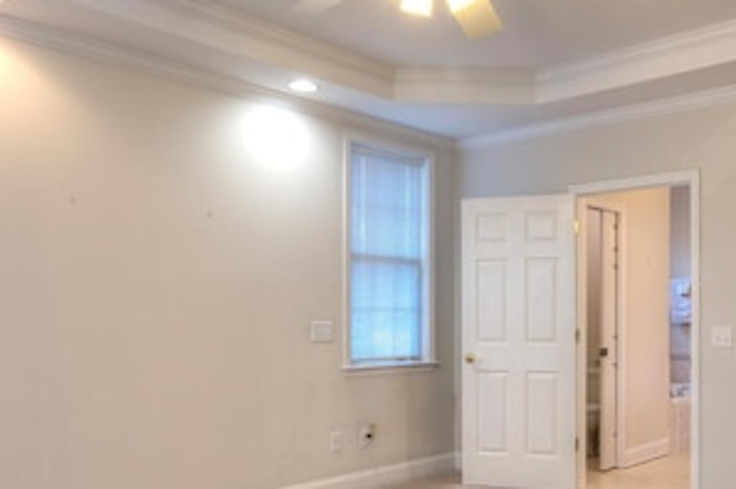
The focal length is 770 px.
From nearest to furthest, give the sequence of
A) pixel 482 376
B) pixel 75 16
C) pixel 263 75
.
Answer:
pixel 75 16 < pixel 263 75 < pixel 482 376

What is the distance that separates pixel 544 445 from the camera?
199 inches

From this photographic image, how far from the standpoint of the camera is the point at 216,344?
14.5 ft

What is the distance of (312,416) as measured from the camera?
15.9 feet

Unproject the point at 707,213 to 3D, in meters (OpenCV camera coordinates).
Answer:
(2.02, -0.18, 4.43)

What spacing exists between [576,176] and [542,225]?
0.40 metres

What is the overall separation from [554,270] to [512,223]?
0.45 metres

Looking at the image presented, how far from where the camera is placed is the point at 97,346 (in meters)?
3.97

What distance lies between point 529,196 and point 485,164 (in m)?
0.56

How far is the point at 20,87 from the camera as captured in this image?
3.84 meters

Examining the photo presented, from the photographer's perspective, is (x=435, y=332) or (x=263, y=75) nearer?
(x=263, y=75)

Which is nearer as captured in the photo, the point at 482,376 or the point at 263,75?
the point at 263,75

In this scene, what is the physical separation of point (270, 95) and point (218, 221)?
85cm

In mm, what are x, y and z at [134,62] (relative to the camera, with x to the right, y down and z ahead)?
(-1170, -906, 4214)

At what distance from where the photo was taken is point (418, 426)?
551cm

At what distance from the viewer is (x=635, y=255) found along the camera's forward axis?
20.0 ft

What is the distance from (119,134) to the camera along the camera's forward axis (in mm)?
4157

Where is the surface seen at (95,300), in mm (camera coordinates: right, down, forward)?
(-1340, 293, 3988)

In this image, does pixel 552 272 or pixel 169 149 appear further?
pixel 552 272

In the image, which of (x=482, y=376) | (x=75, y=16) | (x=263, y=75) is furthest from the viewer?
(x=482, y=376)

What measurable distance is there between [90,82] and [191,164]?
63cm

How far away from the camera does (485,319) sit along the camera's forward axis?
17.6 ft

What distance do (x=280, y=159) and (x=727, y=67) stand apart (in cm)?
260
